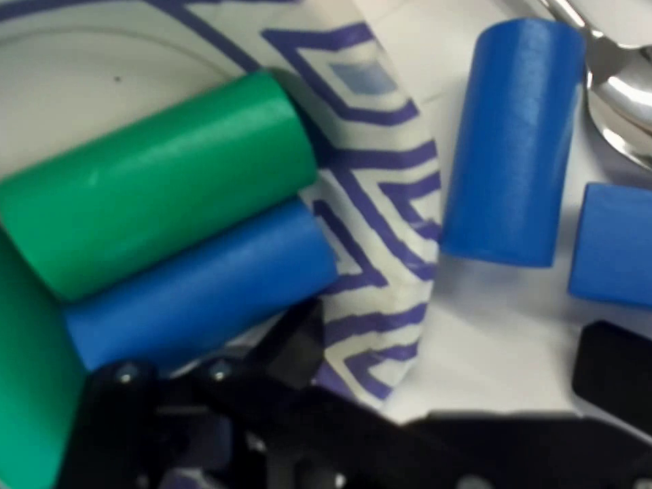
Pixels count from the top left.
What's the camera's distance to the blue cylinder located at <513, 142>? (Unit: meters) It's roughly 0.125 meters from the lens.
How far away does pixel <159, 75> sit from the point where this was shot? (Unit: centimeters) It's roughly 13.1 centimeters from the lens.
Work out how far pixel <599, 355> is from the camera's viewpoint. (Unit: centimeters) 13.7 centimeters.
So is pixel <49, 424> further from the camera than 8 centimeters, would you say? yes
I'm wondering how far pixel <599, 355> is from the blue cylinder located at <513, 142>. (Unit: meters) I get 0.065 meters.
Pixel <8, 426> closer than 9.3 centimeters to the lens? no
